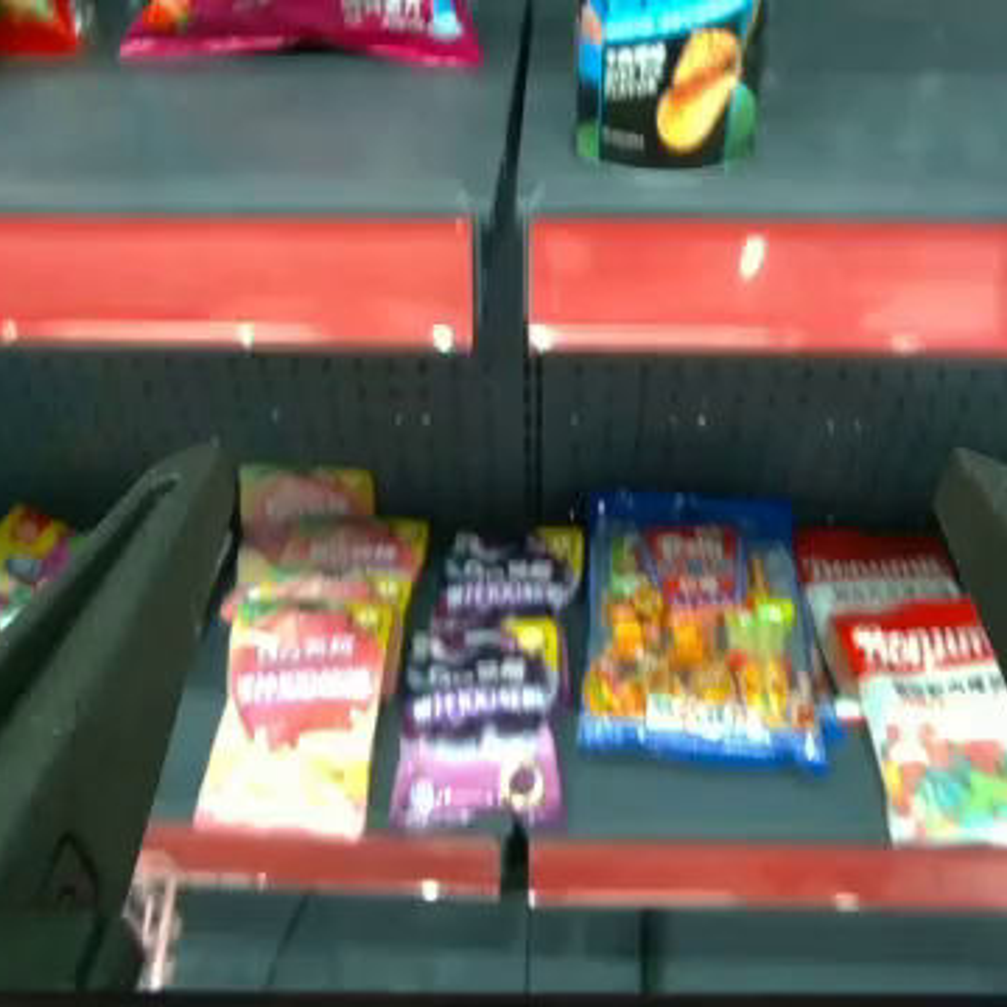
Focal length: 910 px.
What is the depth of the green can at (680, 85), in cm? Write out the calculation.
Actual size: about 5.9 cm
Edge pixels: (577, 85), (756, 85)
Apparent size = 756 - 577 = 179 px
Distance = focal length * actual size / apparent size = 910 * 5.9 / 179 = 30.0 cm
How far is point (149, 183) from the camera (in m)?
0.300
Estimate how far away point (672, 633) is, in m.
0.637
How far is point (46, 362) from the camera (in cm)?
67.9
